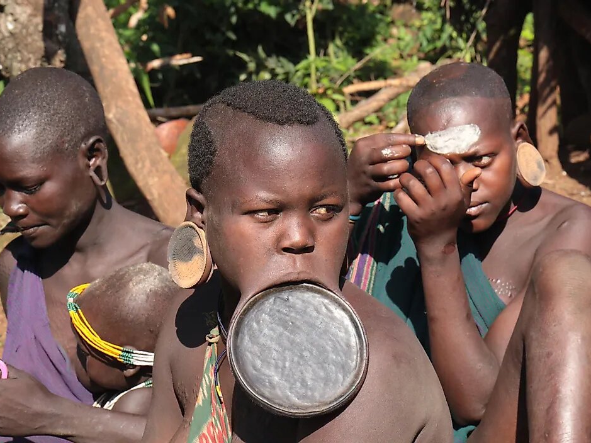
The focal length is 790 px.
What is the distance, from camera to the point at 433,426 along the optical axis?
63.2 inches

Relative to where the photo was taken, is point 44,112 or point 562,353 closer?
point 562,353

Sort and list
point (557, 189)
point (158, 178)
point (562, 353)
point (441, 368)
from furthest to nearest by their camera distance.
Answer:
point (557, 189) > point (158, 178) > point (441, 368) > point (562, 353)

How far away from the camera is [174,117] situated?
744cm

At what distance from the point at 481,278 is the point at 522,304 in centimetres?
46

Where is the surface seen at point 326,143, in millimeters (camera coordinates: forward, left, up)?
(1628, -63, 159)

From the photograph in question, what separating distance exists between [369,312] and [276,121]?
442mm

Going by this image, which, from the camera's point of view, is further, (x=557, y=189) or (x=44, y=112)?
(x=557, y=189)

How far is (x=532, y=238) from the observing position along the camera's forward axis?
2.74 meters

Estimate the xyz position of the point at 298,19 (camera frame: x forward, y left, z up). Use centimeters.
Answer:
(847, -3, 215)

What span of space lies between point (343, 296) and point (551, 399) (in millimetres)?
657

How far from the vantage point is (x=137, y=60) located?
26.6 feet

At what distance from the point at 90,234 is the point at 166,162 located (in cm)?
182

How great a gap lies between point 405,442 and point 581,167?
225 inches

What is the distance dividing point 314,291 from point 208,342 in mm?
495

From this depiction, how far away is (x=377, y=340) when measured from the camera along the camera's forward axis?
1.57 metres

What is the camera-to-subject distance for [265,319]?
1529 millimetres

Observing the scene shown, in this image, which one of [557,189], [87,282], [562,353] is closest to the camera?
[562,353]

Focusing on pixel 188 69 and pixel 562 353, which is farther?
pixel 188 69

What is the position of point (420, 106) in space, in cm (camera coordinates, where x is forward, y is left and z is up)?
(269, -42, 39)

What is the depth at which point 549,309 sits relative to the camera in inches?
80.6

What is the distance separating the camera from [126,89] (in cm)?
475

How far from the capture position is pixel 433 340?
245cm
